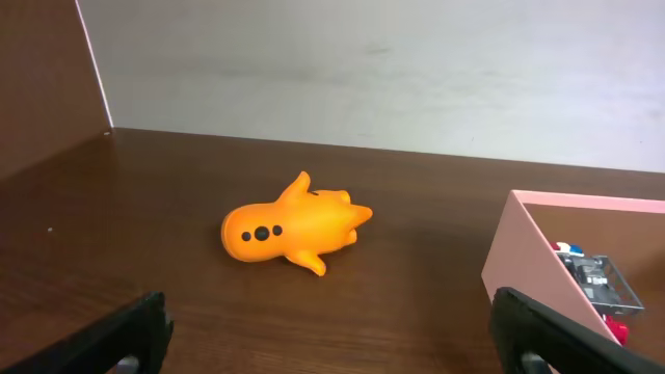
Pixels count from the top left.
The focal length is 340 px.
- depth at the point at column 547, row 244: 9 inches
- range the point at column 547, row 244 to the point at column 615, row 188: 16 inches
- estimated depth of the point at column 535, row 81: 21 inches
